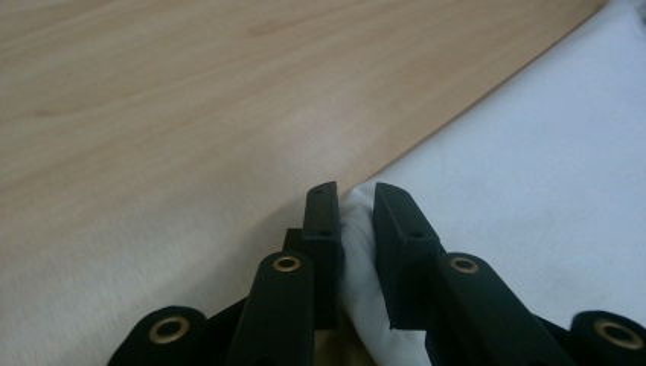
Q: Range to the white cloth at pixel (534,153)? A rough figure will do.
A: 14 cm
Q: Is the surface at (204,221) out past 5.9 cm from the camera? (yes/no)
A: yes
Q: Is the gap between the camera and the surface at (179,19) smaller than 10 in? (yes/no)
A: yes
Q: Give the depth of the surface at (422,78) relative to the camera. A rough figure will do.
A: 16 cm
